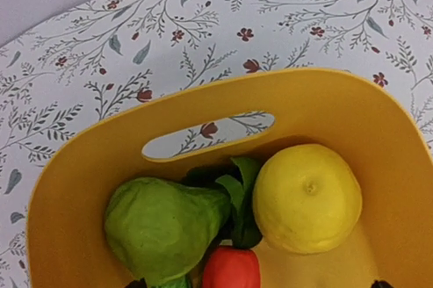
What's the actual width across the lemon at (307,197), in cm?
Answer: Best guess: 6.9 cm.
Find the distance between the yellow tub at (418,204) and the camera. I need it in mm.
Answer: Roughly 145 mm from the viewpoint.
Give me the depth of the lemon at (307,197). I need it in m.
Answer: The depth is 0.169 m.
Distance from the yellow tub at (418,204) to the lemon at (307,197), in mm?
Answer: About 64 mm, straight-line.
